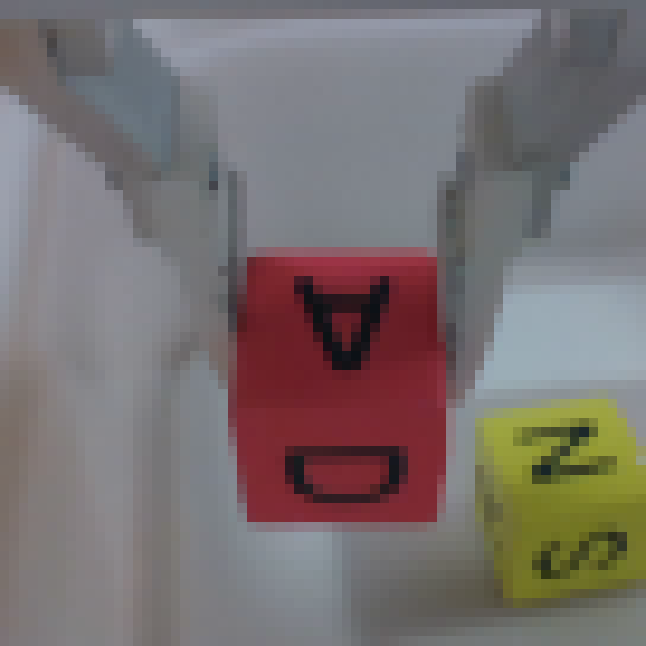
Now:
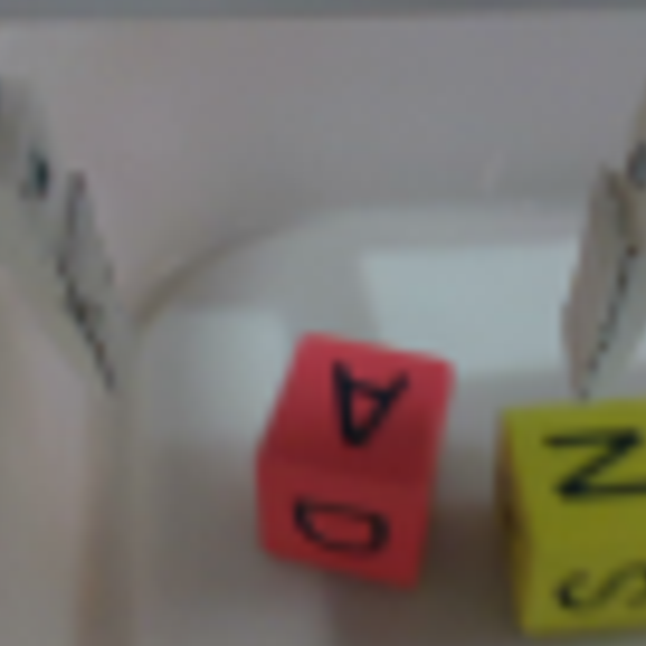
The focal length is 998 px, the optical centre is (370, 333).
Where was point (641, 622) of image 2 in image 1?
[610, 586]
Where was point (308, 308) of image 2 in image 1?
hidden
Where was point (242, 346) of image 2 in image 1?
hidden
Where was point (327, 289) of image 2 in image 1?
hidden
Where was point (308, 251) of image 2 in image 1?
hidden
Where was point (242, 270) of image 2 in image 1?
hidden
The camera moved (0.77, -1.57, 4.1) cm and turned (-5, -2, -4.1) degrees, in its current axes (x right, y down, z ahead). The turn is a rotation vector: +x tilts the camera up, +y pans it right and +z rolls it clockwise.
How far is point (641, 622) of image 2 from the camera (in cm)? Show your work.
Match in image 1: (610, 586)
Lens distortion: small
With the camera's turn undone = (610, 586) rotated by (5, 2, 4.1) degrees = (627, 514)
Shift in y = 514 − 622 = -108 px
Pixels from centre = 514 − 333 = 181 px
Depth = (focal length × move down − pixels from centre × move ahead) ÷ shift = (998 × (-1.57) − 181 × 4.1) ÷ (-108) = (-1566.86 − 742.1) ÷ (-108) = -2308.96 ÷ (-108) = 21.4 cm
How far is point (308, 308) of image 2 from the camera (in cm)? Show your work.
Match in image 1: hidden, so can't triangulate
Estimated depth ≈ 28.2 cm
